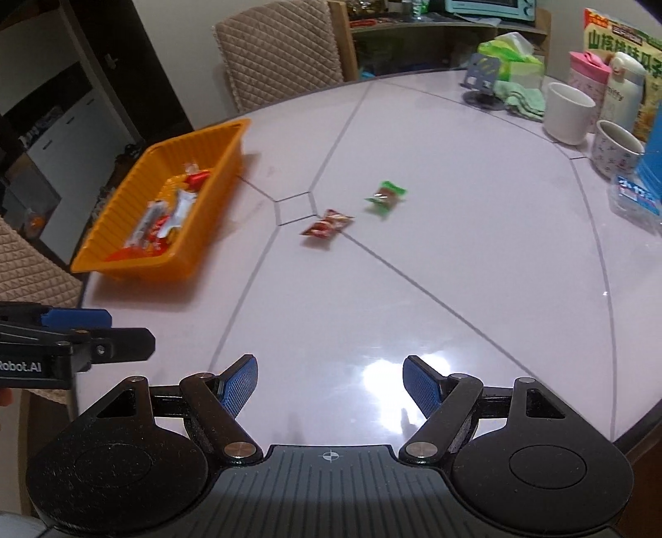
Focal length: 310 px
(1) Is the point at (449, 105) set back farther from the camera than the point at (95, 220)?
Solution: no
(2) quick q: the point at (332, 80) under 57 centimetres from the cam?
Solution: no
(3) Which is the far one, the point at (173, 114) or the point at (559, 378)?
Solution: point at (173, 114)
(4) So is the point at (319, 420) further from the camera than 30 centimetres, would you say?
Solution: no
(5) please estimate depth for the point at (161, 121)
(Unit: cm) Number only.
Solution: 241.9
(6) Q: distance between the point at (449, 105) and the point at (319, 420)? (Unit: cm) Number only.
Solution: 53.0
